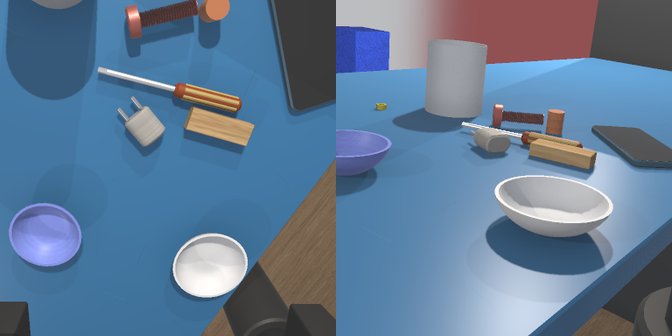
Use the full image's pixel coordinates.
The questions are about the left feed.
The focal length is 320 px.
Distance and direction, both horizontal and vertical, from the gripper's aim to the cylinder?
right by 7.3 centimetres, up by 12.5 centimetres
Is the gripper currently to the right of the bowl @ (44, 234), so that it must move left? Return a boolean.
true
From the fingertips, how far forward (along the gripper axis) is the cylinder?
25.4 centimetres
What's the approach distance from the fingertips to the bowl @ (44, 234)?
28.4 centimetres
